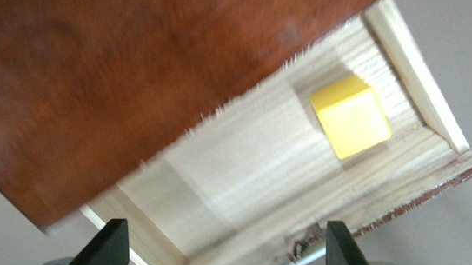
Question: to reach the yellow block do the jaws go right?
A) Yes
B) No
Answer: A

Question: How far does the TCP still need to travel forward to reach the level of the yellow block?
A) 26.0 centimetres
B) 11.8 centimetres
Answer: B

